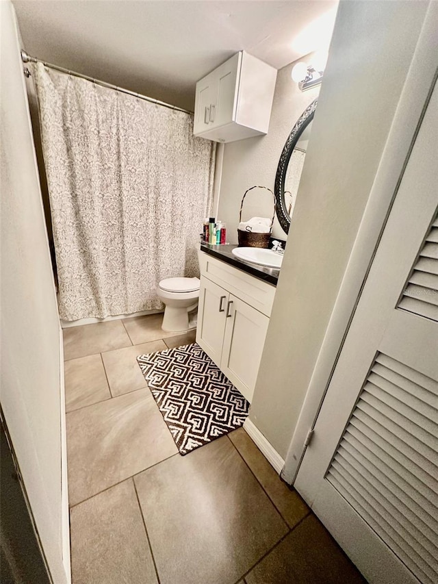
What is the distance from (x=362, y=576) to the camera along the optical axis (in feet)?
2.51

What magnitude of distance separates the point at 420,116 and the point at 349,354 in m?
0.65

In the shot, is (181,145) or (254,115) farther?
(181,145)

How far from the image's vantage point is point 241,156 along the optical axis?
1.90m

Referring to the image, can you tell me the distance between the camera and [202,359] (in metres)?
1.73

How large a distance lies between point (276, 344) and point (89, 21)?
1970mm

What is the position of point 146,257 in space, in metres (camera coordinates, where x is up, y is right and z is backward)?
(0.33, -0.69, -2.08)

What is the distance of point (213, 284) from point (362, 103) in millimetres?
1107

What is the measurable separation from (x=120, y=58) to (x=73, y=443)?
2377mm

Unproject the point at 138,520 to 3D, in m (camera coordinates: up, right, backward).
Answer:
(-0.88, -0.31, -0.84)

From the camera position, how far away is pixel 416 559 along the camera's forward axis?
62 centimetres

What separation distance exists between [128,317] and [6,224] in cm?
185

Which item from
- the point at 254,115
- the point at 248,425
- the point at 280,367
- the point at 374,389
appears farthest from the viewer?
the point at 254,115

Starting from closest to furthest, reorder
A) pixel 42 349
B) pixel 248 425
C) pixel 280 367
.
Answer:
pixel 42 349 < pixel 280 367 < pixel 248 425

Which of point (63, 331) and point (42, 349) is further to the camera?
point (63, 331)

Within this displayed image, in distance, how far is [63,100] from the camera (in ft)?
4.88

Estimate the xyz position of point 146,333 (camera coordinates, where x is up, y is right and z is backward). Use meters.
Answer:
(-0.38, -0.67, -2.02)

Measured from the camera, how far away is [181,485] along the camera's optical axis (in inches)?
37.8

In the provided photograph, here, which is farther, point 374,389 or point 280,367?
point 280,367

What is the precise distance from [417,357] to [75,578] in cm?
123

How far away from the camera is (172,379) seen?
151 centimetres

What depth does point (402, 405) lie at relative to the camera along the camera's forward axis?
603 millimetres

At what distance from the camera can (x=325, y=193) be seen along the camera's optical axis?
726 mm
